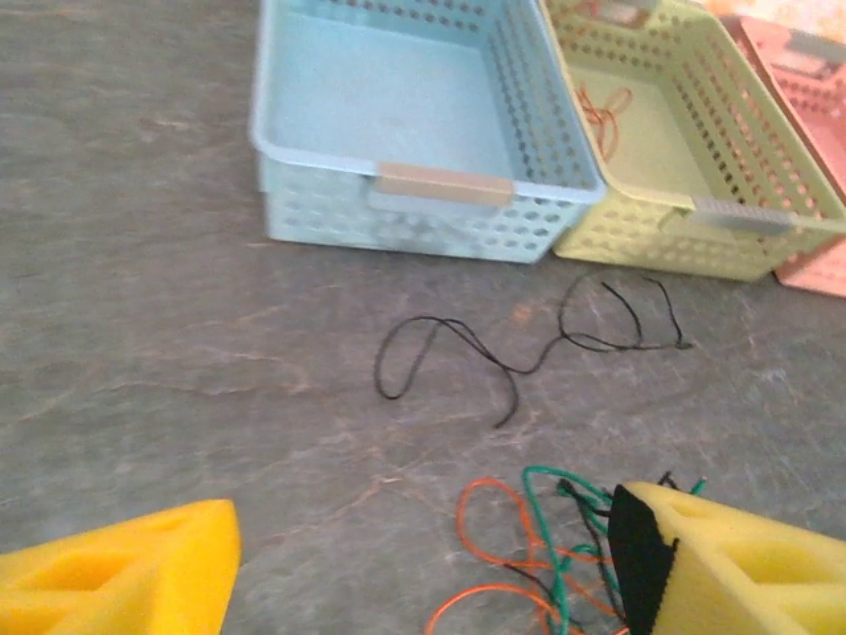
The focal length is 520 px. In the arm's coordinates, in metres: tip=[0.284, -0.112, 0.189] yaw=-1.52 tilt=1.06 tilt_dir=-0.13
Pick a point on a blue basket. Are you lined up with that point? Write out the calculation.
Blue basket: pixel (418, 128)
Spot straight below the gripper: (313, 599)
Error right in the picture ≈ 0.047 m
Error up in the picture ≈ 0.342 m
Picture right, in the arm's axes = (cos(yaw), sin(yaw)) = (cos(-1.52), sin(-1.52)) = (0.051, -0.999)
Picture up, in the arm's axes = (-sin(yaw), cos(yaw)) = (0.999, 0.051)
Move = error right * picture right + error up * picture up = 0.047 * (0.051, -0.999) + 0.342 * (0.999, 0.051) = (0.344, -0.030) m
Goal = tip + move = (0.284, -0.112) + (0.344, -0.030) = (0.628, -0.142) m
Distance to move = sqrt(0.344^2 + (-0.030)^2) = 0.345 m
Lined up (within 0.02 m)? 0.345 >= 0.02, so no
